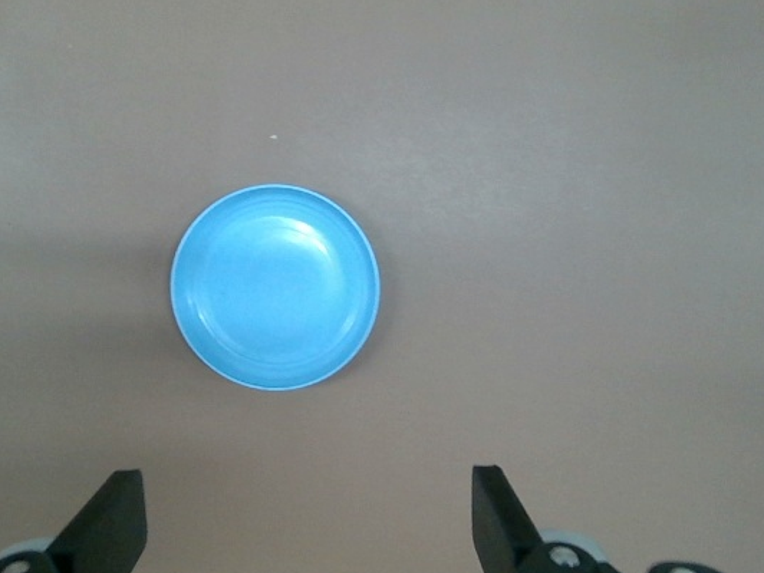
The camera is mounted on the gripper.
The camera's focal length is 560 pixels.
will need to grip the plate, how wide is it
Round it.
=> Just about 20 cm.
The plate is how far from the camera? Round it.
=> The camera is 54 cm from the plate.
